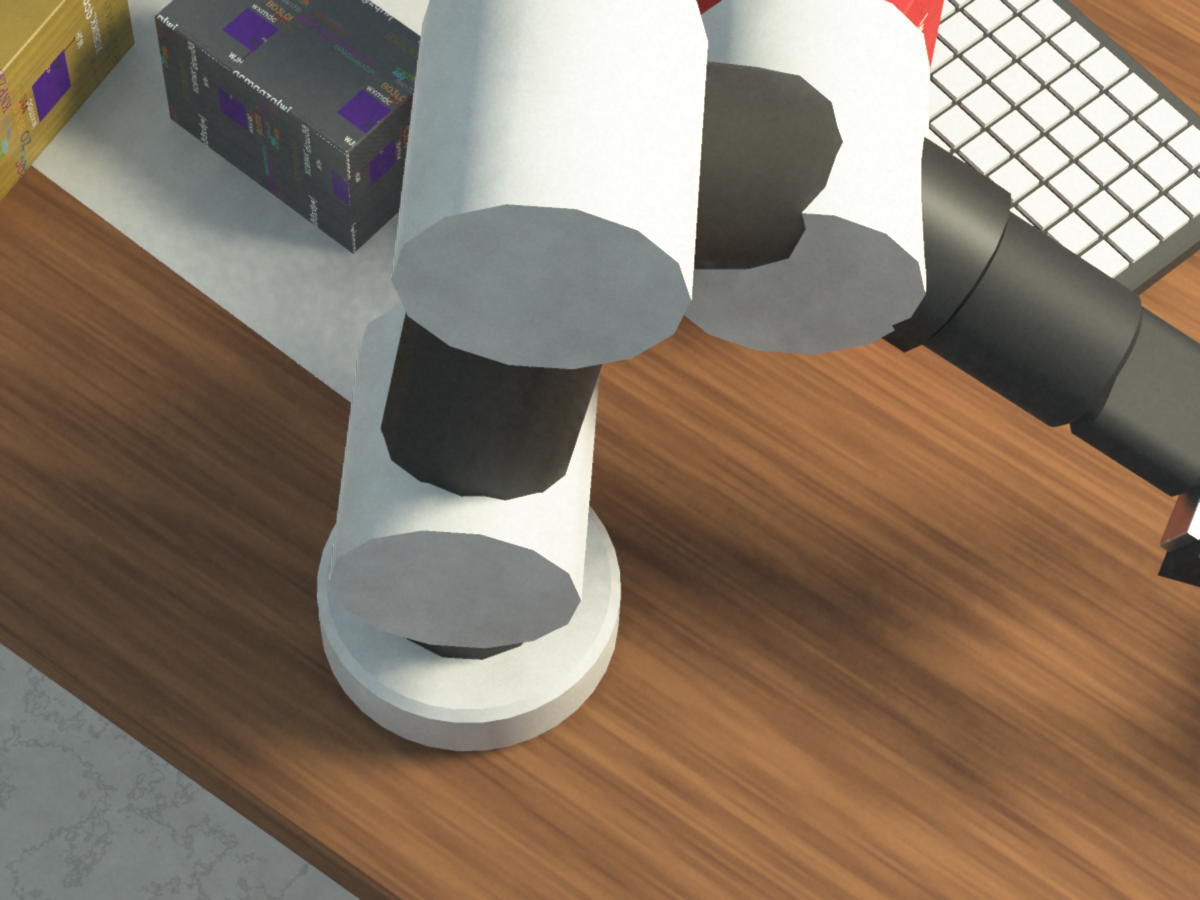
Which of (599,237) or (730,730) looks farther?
(730,730)

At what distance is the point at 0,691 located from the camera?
2.27m

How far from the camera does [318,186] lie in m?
1.35

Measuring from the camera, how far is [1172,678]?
50.37 inches

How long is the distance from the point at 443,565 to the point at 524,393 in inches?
4.14

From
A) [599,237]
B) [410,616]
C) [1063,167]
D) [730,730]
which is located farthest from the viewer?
[1063,167]

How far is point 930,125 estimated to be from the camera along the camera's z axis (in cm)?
139.8

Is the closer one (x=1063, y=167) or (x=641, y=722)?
(x=641, y=722)

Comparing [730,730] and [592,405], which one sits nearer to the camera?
[592,405]

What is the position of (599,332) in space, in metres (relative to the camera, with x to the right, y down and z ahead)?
(0.000, -0.038, 0.988)

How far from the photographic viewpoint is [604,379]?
4.410ft

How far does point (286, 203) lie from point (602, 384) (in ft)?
0.55

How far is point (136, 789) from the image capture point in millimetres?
2232

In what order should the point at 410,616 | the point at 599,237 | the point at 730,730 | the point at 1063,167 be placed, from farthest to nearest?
the point at 1063,167, the point at 730,730, the point at 410,616, the point at 599,237

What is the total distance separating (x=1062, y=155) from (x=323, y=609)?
40.2 cm

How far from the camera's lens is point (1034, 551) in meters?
1.31

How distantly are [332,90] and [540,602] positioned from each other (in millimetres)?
285

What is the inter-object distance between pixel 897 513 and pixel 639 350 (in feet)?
1.13

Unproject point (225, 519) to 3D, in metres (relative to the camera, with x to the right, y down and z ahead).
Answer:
(-0.158, 0.029, 1.304)

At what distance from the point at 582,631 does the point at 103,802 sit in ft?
3.48

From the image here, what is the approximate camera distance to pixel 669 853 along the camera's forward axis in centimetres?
123.4

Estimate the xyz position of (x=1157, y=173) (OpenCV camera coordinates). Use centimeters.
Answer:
(25.1, -12.4, 138.6)

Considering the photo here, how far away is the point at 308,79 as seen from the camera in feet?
4.35
